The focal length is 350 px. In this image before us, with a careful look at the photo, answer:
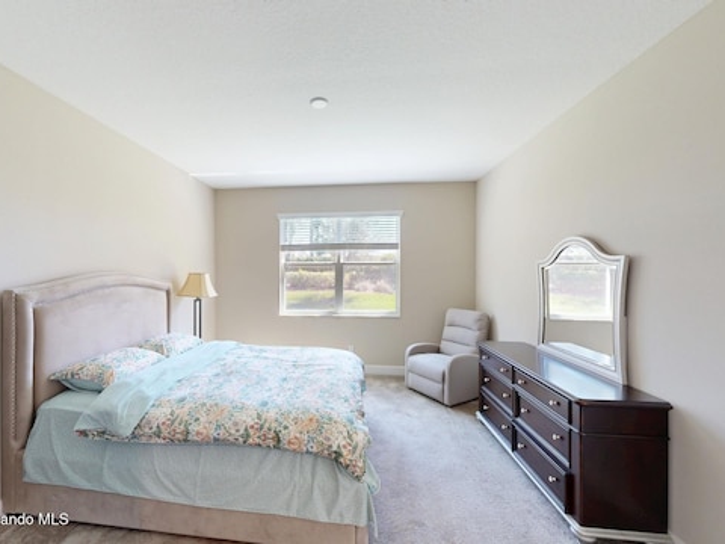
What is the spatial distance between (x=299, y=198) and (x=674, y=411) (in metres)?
4.15

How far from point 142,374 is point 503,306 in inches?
138

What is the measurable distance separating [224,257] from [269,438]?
11.9ft

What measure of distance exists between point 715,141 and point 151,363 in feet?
11.3

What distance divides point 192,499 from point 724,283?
2716 millimetres

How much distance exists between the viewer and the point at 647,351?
2.14 meters

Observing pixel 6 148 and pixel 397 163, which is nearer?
pixel 6 148

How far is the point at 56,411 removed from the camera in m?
1.80

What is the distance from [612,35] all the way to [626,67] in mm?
410

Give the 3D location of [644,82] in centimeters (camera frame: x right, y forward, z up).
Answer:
(152, 215, 105)

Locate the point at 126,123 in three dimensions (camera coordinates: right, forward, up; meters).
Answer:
(-1.91, 2.59, 1.20)

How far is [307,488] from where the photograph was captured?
1.74 meters

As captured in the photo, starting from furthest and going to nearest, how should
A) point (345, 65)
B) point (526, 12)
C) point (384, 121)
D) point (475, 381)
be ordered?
point (475, 381) > point (384, 121) > point (345, 65) > point (526, 12)

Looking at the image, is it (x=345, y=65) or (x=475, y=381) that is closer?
(x=345, y=65)

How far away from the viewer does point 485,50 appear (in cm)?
198

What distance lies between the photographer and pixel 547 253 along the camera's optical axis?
315 centimetres

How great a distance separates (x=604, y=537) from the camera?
1.99 metres

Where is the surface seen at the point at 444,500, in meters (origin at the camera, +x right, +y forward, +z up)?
(0.49, 2.29, -1.44)

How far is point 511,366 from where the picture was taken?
2.85 m

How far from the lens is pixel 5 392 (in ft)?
5.73

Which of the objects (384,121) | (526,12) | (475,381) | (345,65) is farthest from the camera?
(475,381)

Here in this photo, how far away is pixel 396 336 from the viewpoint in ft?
16.0
